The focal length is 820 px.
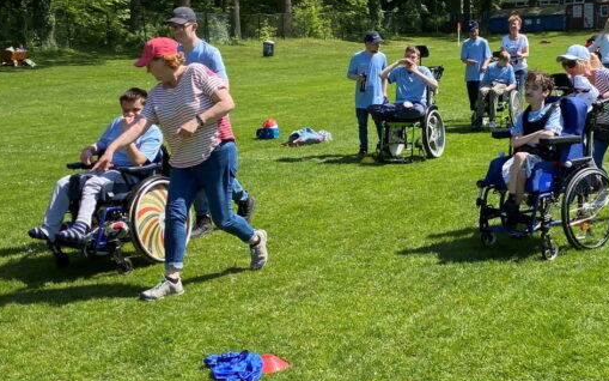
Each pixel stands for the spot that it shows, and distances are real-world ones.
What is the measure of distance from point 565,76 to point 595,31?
54.2 m

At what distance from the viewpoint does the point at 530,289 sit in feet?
20.1

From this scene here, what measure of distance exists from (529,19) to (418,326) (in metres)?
58.0

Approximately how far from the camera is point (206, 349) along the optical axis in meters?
5.38

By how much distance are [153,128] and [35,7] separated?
103ft

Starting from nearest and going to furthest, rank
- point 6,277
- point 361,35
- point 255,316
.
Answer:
point 255,316 < point 6,277 < point 361,35

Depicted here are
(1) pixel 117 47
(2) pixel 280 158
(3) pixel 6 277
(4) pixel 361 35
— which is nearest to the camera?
(3) pixel 6 277

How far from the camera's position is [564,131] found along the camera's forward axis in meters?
6.68

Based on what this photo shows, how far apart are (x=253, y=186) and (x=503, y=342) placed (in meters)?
6.07

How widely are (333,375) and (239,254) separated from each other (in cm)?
292

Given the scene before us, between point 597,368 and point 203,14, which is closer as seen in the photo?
point 597,368

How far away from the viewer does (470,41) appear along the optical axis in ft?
47.3

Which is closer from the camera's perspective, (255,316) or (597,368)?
(597,368)

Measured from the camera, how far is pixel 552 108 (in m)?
6.56

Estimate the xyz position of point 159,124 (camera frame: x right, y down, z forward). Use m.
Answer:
(-1.07, -0.50, 6.22)

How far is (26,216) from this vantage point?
31.2 feet

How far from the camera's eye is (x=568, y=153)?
6.80 meters

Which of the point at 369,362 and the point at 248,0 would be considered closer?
the point at 369,362

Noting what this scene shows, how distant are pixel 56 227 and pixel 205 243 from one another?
1466 mm

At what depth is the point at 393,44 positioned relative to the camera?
45999 mm

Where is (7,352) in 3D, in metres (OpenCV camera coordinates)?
(-1.90, 1.04, 5.50)

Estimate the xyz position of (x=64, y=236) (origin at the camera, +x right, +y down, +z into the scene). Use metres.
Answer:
(-1.95, 0.37, 6.89)

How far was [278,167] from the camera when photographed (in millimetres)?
12111
